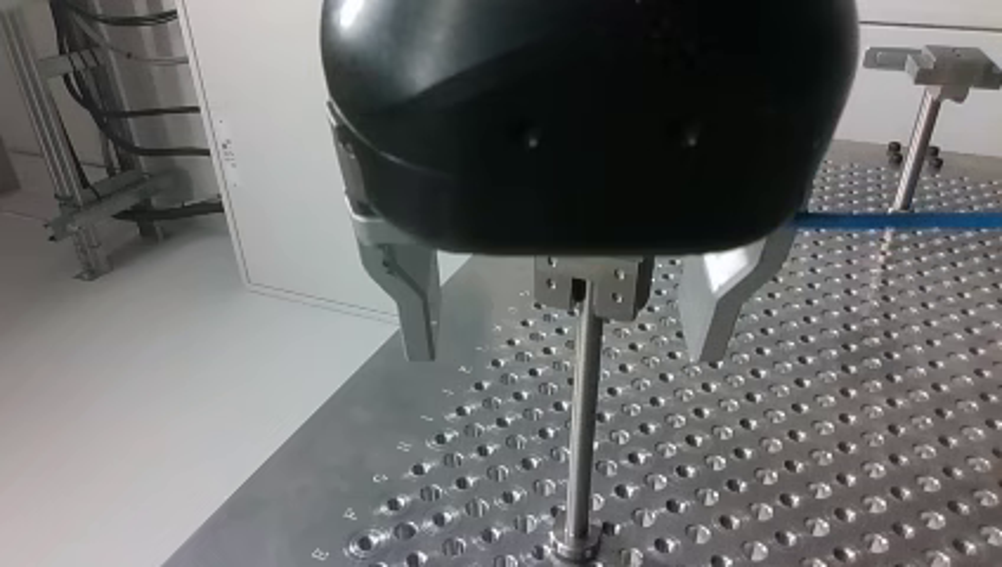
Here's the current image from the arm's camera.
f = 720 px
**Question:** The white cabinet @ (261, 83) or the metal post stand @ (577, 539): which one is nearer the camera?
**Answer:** the metal post stand

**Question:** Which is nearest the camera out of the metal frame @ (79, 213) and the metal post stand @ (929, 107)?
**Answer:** the metal post stand

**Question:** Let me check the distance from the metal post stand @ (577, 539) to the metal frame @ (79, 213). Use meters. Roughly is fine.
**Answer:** 1.83m

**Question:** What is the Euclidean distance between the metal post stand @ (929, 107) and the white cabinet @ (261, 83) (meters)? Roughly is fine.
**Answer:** 1.26m

